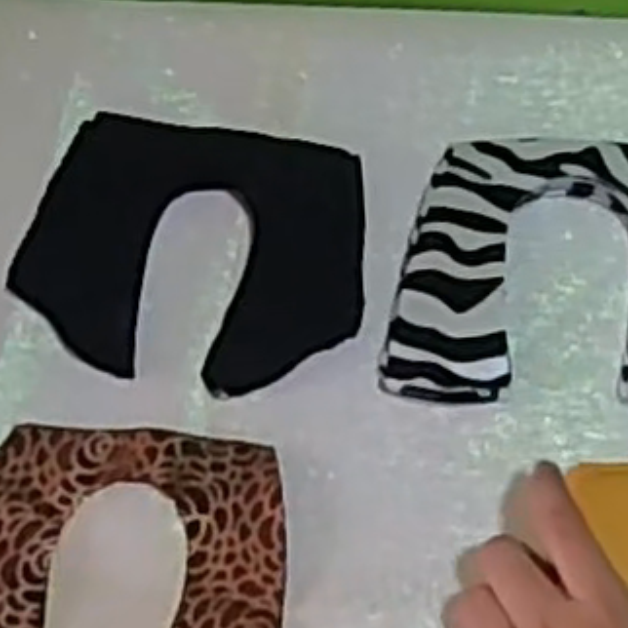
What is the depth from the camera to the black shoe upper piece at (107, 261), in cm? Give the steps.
Edge pixels: (13, 257), (364, 257)
Physical span across the view ≈ 15.8 cm
Span in the image = 364 − 13 = 351 px
Focal length ≈ 1340 px
Distance = focal length × physical span ÷ span in the image = 1340 × 15.8 ÷ 351 = 60.3 cm
